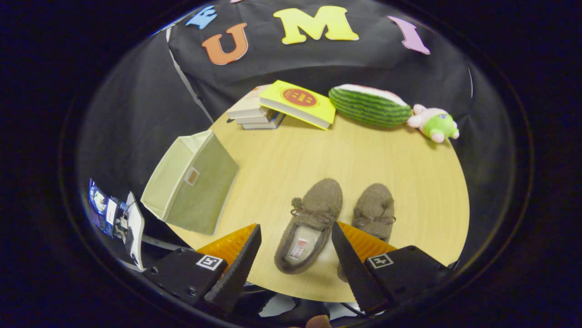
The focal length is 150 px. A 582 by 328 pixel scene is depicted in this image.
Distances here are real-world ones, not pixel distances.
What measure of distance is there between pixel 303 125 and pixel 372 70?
0.491 m

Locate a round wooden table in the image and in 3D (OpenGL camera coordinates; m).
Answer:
[354,155], at (0.169, 0.049, -0.403)

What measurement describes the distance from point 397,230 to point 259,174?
0.397 m

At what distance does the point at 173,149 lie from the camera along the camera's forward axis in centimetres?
36.3

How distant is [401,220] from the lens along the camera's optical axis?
25.4 centimetres

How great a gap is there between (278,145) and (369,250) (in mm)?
455

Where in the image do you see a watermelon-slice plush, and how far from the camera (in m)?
(369, 105), 0.384 m

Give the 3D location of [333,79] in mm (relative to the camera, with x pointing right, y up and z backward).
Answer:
(185, 511, -596)

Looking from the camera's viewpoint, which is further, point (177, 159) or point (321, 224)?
point (177, 159)

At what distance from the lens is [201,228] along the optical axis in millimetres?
284

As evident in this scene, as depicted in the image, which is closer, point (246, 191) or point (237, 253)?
point (237, 253)

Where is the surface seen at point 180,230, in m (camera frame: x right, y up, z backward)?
(-0.375, -0.224, -0.335)

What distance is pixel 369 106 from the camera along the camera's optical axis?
38.6cm

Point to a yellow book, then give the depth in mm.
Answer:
(300, 103), 466 mm

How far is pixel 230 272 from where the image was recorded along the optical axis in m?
0.060

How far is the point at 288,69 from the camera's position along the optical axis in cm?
59.6

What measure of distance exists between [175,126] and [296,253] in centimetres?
117.3

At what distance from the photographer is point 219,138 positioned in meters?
0.623

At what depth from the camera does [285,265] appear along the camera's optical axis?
0.198 metres

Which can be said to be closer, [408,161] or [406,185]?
[406,185]
